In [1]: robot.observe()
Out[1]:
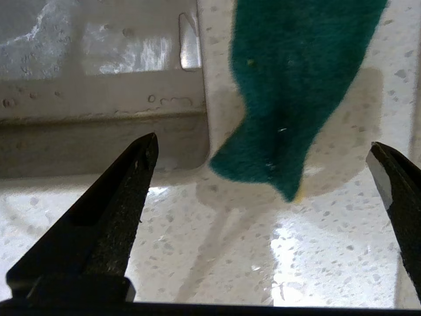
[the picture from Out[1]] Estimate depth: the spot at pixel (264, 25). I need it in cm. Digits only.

12.3

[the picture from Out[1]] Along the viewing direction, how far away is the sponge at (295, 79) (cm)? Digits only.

12.5

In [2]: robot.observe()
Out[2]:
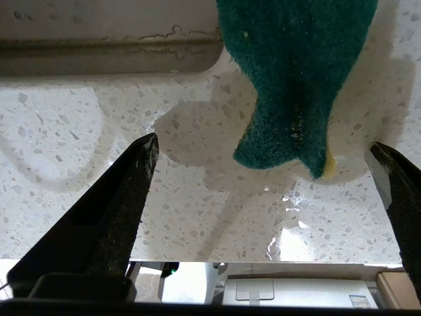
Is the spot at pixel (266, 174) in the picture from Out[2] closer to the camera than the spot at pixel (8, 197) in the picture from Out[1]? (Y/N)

Y

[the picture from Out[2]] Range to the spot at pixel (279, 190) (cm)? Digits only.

14.1

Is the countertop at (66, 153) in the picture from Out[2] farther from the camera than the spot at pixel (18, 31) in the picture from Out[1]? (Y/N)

N

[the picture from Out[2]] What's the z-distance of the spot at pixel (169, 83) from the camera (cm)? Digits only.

12.8

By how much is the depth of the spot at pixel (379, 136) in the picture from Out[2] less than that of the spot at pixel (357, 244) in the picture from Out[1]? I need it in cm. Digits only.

2.6

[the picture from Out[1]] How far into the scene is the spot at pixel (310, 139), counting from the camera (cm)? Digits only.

13.5

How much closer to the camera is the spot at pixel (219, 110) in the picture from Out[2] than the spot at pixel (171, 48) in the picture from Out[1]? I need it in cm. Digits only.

19.0

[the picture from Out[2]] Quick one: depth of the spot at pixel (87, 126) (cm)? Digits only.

14.2

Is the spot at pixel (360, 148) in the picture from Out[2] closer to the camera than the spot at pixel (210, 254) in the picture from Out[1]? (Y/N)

Y

